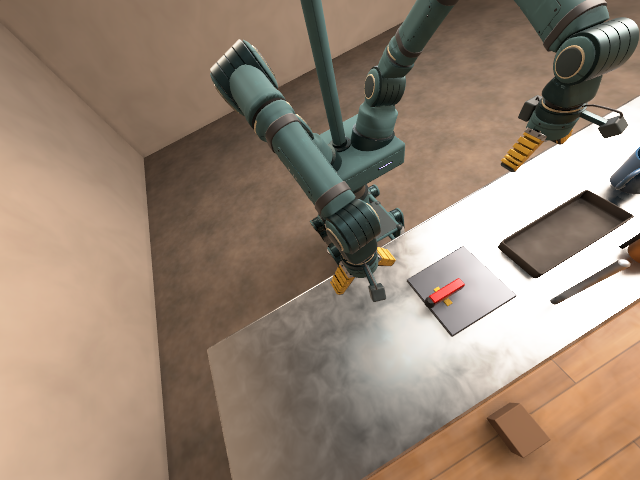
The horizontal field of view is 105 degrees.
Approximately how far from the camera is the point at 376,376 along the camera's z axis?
0.614 m

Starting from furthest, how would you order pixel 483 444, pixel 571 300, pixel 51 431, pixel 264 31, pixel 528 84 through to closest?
pixel 264 31 > pixel 528 84 > pixel 51 431 > pixel 571 300 > pixel 483 444

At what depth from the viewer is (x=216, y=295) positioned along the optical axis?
6.133 feet

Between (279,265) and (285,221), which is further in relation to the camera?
(285,221)

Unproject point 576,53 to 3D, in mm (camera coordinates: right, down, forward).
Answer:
(381, -277, 364)

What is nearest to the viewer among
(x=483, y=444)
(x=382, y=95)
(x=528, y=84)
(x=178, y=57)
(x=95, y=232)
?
(x=483, y=444)

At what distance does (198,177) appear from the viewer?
2.717 meters

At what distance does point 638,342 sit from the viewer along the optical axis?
1.647 feet

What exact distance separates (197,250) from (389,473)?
6.875ft

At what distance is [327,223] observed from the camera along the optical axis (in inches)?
14.87

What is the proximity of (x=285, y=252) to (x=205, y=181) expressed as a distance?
1.411 metres

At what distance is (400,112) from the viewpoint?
246.8 cm

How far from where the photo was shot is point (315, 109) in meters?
2.861

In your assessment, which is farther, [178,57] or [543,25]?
[178,57]

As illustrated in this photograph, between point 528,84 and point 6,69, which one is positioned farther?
point 528,84

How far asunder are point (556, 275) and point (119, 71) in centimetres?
380.6

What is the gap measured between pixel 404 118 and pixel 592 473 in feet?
8.423

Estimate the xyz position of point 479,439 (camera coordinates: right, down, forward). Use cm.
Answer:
(31.5, 39.4, 48.4)

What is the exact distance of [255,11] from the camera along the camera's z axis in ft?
8.883

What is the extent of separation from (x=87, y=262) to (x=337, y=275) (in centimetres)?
188.1

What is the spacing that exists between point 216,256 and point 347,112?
202.5 cm

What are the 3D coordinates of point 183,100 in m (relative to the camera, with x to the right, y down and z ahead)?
(-1.662, -1.698, 2.987)

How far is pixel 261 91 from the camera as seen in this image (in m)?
0.373
